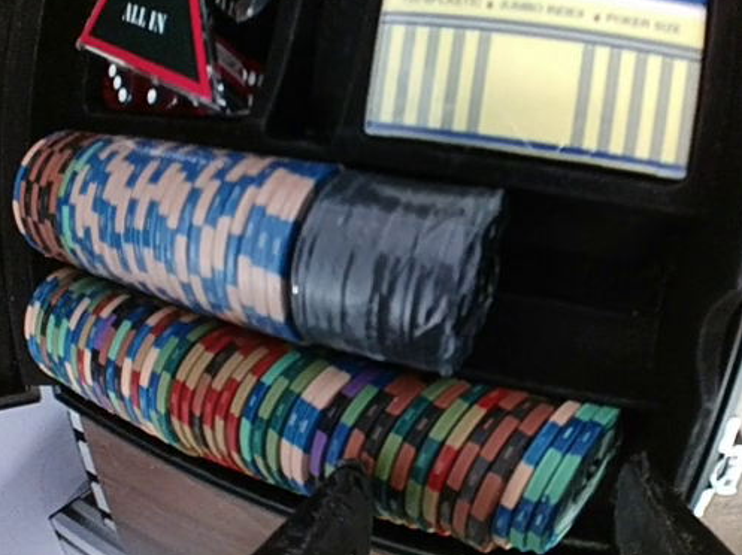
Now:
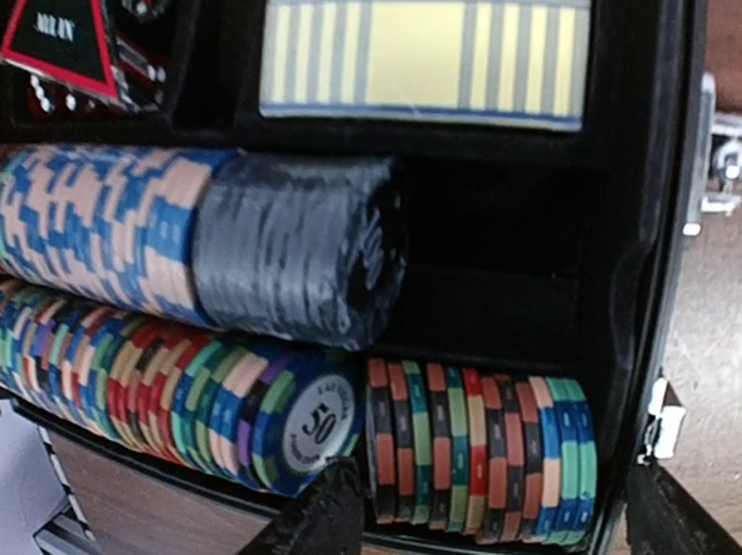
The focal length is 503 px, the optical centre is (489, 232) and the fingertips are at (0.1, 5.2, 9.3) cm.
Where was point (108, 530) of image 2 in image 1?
[131, 522]
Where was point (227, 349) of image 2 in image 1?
[307, 361]
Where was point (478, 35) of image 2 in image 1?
[594, 77]
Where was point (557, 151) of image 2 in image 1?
[660, 196]
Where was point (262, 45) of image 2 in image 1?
[371, 62]
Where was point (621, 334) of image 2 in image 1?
[708, 376]
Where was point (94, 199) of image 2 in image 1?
[182, 200]
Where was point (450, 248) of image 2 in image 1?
[537, 280]
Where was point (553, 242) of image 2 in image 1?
[638, 281]
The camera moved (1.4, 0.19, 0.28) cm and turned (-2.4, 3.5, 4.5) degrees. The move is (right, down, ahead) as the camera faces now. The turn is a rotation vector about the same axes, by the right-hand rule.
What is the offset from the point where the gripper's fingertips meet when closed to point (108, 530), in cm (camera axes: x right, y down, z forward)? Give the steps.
Same point in image 1: (131, 522)
Lens distortion: too large to triangulate
Depth by eye ≈ 17.3 cm
Right of the camera ≈ -19.3 cm
Down from the camera ≈ 15.1 cm
From the fingertips = (right, down, depth) - fingertips = (-19.3, 15.1, 17.3) - (0.1, 5.2, 9.3) = (-19.4, 9.9, 8.0) cm
Is that point where the fingertips would close? no
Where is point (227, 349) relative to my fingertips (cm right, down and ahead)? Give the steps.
Same point in image 1: (307, 361)
Lens distortion: too large to triangulate
Depth by eye ≈ 10.1 cm
Right of the camera ≈ -5.9 cm
Down from the camera ≈ 2.6 cm
From the fingertips = (right, down, depth) - fingertips = (-5.9, 2.6, 10.1) - (0.1, 5.2, 9.3) = (-6.0, -2.6, 0.8) cm
Is that point where the fingertips would close? no
